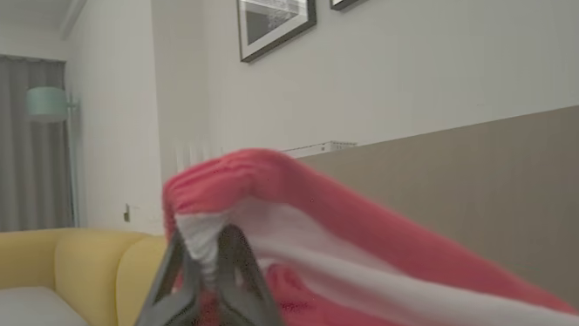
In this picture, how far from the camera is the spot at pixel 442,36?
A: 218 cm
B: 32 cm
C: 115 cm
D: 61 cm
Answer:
C
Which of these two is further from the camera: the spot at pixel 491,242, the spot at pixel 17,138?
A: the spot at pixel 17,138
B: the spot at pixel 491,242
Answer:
A
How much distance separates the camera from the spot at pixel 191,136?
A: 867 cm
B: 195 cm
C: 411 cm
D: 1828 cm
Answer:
B
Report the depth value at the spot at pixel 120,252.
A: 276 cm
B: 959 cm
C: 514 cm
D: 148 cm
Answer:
D
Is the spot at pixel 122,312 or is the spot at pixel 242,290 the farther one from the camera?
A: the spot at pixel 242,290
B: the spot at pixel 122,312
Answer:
B
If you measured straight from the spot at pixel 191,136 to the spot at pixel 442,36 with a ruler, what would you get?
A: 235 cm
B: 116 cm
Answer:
B
